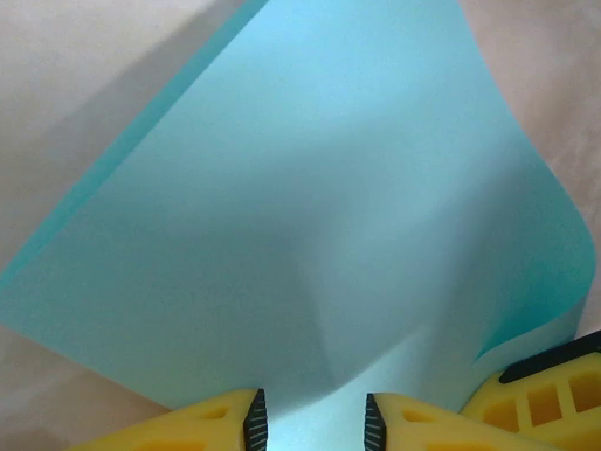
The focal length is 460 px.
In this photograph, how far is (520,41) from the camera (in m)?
0.11

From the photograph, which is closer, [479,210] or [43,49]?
[43,49]

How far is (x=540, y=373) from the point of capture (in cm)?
11.5

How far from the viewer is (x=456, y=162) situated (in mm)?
106

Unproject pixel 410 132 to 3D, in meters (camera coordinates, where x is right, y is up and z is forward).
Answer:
(0.023, 0.020, 0.098)

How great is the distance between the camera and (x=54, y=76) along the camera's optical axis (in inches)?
2.63

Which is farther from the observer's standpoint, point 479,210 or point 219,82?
point 479,210

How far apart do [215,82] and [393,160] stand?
0.04 m

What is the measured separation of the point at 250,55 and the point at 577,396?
0.11m

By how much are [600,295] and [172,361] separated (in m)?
0.14

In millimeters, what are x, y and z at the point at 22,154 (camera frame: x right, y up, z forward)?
(-40, 10, 67)

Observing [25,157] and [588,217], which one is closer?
[25,157]

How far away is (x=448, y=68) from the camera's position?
0.326 feet

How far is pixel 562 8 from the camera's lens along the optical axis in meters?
0.11

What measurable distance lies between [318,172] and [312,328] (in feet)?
0.11

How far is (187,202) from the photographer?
79mm

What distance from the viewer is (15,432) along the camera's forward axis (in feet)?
0.24

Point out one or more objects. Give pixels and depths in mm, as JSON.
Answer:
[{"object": "sheet", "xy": [320, 195], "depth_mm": 90}]
